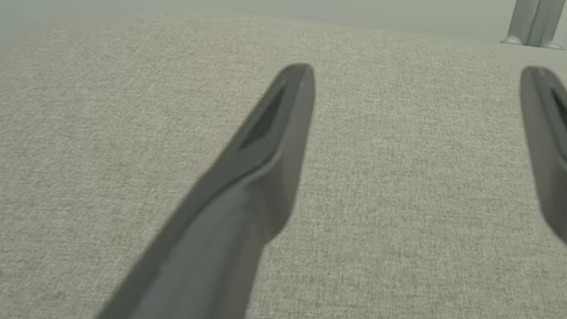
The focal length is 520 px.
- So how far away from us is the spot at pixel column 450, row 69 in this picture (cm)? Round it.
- Approximately 40 centimetres
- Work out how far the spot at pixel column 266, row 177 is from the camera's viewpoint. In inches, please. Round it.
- Approximately 3 inches
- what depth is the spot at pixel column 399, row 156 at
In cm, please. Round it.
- Approximately 31 centimetres
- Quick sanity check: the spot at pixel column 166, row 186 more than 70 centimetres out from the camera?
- No
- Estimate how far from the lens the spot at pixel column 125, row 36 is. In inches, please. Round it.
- Approximately 17 inches
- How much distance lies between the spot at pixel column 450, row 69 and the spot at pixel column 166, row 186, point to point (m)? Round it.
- Approximately 0.23 metres
